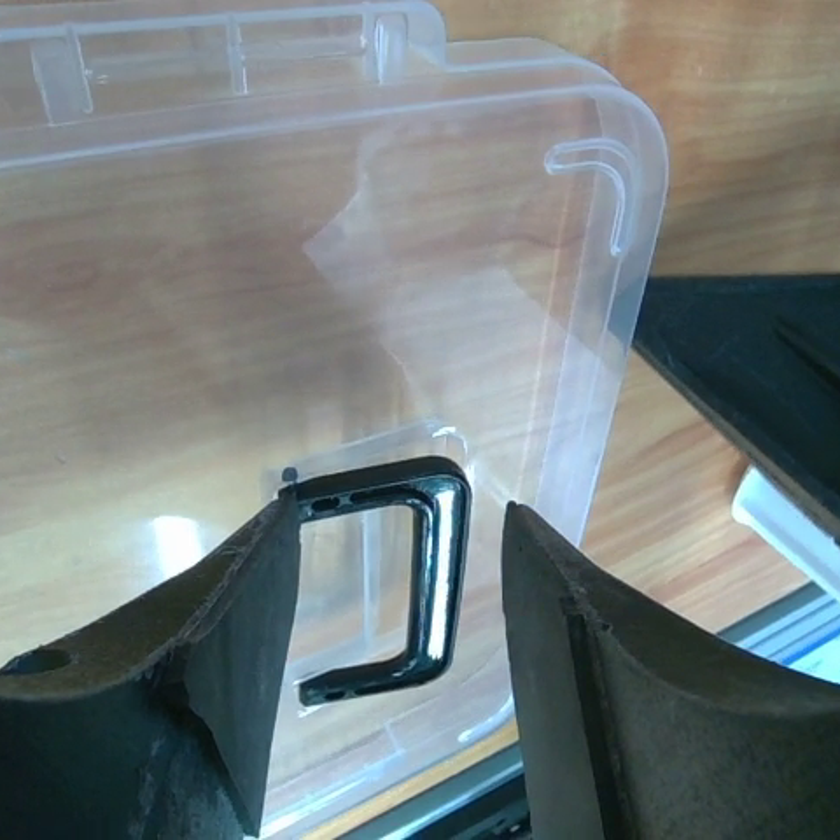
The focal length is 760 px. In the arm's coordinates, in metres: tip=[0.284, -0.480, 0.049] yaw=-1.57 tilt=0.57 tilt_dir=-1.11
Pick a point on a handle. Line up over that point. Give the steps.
Handle: pixel (424, 482)
Where the gripper would land: (354, 463)
Offset right in the picture ≈ 0.013 m
Offset up in the picture ≈ -0.005 m
Picture right, in the arm's axes = (cos(yaw), sin(yaw)) = (cos(-1.57), sin(-1.57)) = (0.001, -1.000)
Picture up, in the arm's axes = (-sin(yaw), cos(yaw)) = (1.000, 0.001)
Move = offset right * picture right + offset up * picture up = 0.013 * (0.001, -1.000) + (-0.005) * (1.000, 0.001) = (-0.005, -0.013) m
Target = tip + move = (0.284, -0.480) + (-0.005, -0.013) = (0.279, -0.493) m
Length of the move = sqrt((-0.005)^2 + (-0.013)^2) = 0.014 m
Lined up before the move (within 0.02 m)? 0.014 < 0.02, so yes
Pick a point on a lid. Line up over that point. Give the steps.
Lid: pixel (244, 245)
Where the gripper would land: (354, 463)
Offset right in the picture ≈ -0.015 m
Offset up in the picture ≈ 0.046 m
Picture right, in the arm's axes = (cos(yaw), sin(yaw)) = (cos(-1.57), sin(-1.57)) = (0.001, -1.000)
Picture up, in the arm's axes = (-sin(yaw), cos(yaw)) = (1.000, 0.001)
Move = offset right * picture right + offset up * picture up = -0.015 * (0.001, -1.000) + 0.046 * (1.000, 0.001) = (0.046, 0.015) m
Target = tip + move = (0.284, -0.480) + (0.046, 0.015) = (0.330, -0.465) m
Length of the move = sqrt(0.046^2 + 0.015^2) = 0.048 m
Lined up before the move (within 0.02 m)? 0.048 >= 0.02, so no
